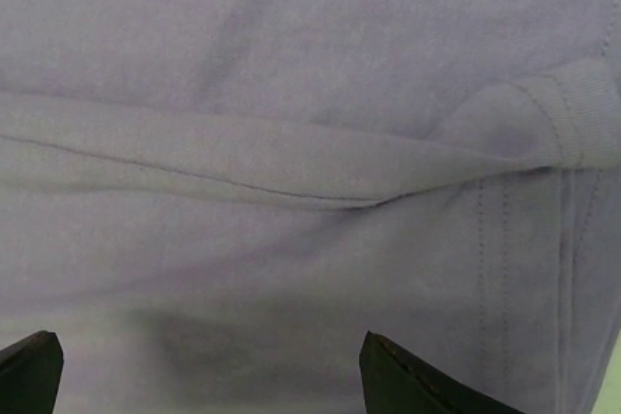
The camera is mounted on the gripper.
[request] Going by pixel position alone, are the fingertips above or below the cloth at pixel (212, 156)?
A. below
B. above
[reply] A
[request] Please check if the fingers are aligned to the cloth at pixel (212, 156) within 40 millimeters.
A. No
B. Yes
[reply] B
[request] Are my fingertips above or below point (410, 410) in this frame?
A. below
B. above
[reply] B
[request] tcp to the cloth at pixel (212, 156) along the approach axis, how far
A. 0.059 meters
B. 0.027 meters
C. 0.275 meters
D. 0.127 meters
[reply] A
